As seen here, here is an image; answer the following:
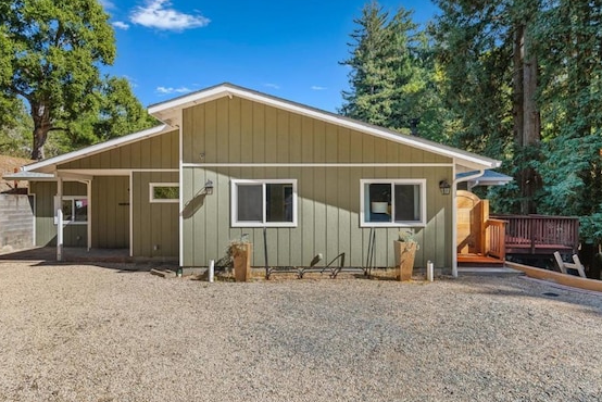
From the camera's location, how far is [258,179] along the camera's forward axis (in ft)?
22.6

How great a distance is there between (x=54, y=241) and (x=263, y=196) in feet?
26.1

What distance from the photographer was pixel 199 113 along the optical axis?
686 centimetres

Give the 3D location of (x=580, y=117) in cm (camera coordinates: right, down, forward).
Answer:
(796, -237, 995)

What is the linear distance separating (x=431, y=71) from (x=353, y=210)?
19526mm

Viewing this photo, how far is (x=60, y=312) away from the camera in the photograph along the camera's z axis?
4.58m

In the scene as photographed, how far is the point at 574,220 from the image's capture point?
867 cm

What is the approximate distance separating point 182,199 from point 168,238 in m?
2.18

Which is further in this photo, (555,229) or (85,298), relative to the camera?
(555,229)

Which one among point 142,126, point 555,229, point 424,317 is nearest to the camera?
point 424,317

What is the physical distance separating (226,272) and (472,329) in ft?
14.6

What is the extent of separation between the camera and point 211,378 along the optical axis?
2902 mm

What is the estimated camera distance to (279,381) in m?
2.87

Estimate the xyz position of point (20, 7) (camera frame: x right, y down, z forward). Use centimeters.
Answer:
(-1273, -877, 1513)

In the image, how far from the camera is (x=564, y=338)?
392 centimetres

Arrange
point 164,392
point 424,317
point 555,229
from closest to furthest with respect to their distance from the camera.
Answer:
point 164,392 → point 424,317 → point 555,229

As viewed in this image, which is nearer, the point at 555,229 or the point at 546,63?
the point at 555,229

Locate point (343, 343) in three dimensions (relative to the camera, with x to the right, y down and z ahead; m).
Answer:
(0.46, 1.54, 3.67)

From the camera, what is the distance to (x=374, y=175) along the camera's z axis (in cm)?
701

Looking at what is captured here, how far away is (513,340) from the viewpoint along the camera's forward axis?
3.84 metres

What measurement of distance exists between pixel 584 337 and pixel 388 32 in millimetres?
25441

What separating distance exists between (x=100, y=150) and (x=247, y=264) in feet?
15.4

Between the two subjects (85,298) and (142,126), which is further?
(142,126)
